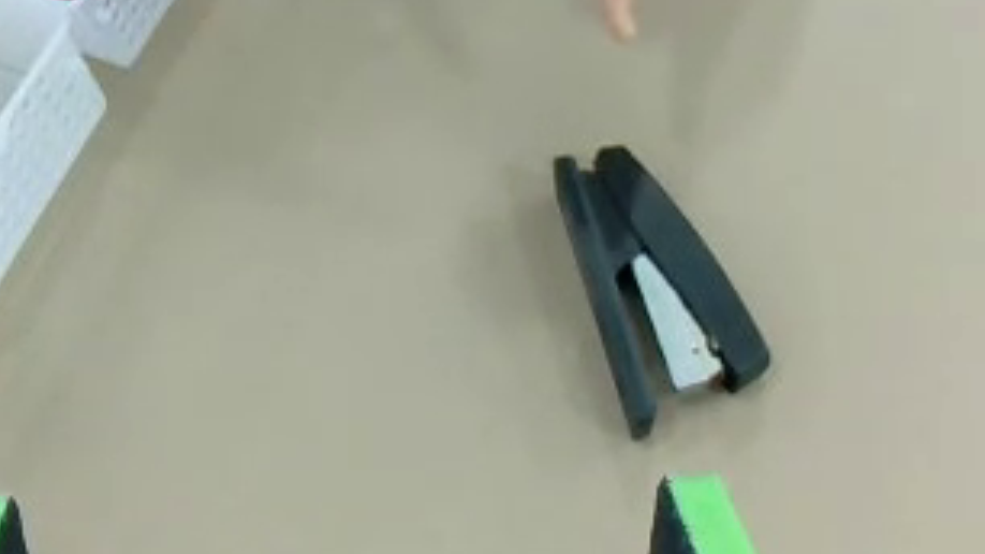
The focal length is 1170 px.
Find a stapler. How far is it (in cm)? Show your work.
Pixel: (638, 256)
Edges: (591, 300), (714, 262)
Size in the image = √((714 − 591)² + (300 − 262)²) = 129 px
Physical size ≈ 5.2 cm
Depth = focal length × physical size ÷ size in the image = 1170 × 5.2 ÷ 129 = 47.2 cm
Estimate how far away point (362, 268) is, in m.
0.524
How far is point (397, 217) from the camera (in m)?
0.530
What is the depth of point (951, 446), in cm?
41.6
